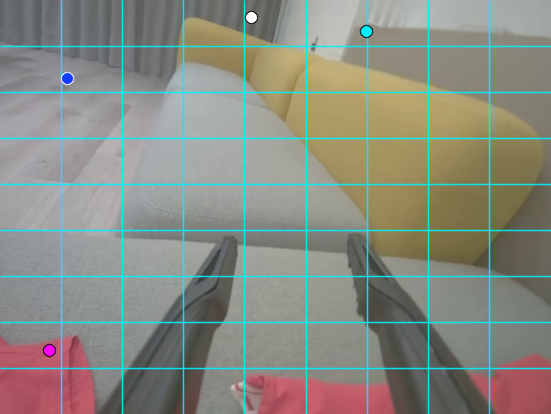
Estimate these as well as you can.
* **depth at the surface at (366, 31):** 151 cm
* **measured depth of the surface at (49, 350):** 21 cm
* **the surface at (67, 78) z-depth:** 222 cm
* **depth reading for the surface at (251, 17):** 316 cm
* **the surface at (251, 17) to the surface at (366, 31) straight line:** 215 cm
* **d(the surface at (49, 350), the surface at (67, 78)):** 270 cm
